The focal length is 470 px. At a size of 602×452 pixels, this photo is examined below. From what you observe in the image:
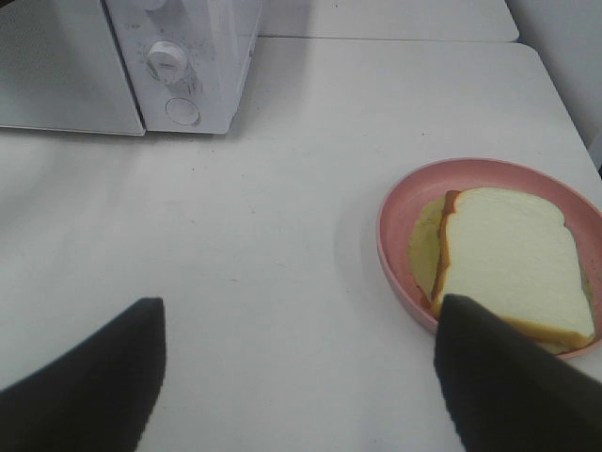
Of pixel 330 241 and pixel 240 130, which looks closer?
pixel 330 241

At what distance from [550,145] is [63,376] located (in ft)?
1.848

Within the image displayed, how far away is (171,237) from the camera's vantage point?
450mm

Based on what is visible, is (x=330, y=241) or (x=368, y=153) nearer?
(x=330, y=241)

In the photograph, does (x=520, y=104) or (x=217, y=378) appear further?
(x=520, y=104)

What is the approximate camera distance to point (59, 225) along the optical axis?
1.516ft

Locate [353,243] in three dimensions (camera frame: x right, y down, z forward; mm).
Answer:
(49, 33, 442)

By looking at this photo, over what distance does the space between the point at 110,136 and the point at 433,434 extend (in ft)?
1.490

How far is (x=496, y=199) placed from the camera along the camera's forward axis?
41.0 cm

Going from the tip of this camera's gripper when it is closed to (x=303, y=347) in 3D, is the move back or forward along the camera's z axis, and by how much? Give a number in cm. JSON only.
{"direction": "forward", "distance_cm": 25.4}

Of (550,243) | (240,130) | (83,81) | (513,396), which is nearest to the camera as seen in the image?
(513,396)

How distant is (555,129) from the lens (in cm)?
55.1

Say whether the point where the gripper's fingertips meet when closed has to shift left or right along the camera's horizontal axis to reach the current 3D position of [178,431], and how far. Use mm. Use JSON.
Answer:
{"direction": "left", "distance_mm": 87}

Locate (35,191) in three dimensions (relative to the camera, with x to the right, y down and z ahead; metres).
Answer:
(-0.276, -0.017, 0.493)

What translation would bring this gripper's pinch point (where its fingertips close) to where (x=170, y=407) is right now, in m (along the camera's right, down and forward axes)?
(-0.096, 0.115, 0.226)

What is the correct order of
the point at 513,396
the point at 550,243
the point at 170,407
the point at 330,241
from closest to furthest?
the point at 513,396
the point at 170,407
the point at 550,243
the point at 330,241

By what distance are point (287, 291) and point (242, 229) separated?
3.27 inches

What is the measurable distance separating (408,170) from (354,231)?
104 millimetres

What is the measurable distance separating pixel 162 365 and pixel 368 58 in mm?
603

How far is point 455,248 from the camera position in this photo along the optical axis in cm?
37.7

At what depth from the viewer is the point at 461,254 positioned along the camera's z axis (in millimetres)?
373

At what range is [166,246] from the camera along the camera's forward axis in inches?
17.45

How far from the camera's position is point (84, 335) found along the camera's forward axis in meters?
0.385

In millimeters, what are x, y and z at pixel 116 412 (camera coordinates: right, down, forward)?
(-35, 39, 90)

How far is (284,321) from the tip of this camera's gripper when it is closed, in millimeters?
277

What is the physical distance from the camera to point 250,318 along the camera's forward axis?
392 mm

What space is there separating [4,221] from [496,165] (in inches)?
19.21
